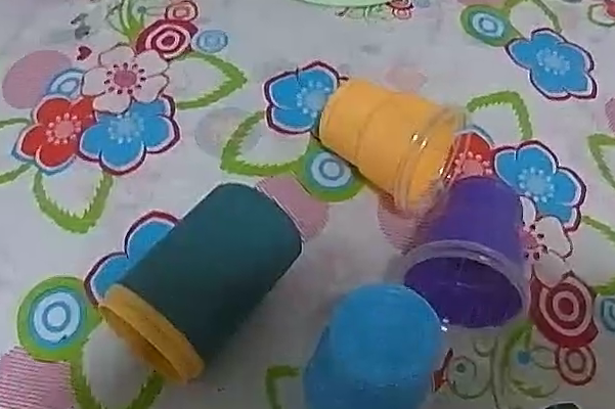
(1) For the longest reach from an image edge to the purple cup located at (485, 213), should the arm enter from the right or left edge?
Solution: left
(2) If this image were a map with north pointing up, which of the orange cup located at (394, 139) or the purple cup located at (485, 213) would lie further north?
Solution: the orange cup
